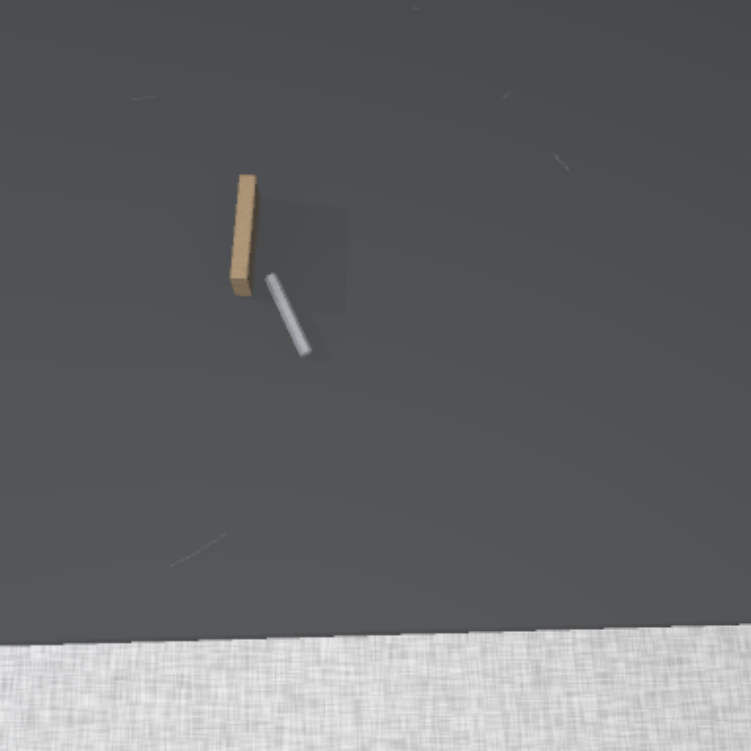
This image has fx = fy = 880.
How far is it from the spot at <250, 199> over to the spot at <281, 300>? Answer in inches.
2.4
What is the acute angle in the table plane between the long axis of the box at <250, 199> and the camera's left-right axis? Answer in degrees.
88
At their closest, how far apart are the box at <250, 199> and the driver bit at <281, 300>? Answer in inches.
0.3
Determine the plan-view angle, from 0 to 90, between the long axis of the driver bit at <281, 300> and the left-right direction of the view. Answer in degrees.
65
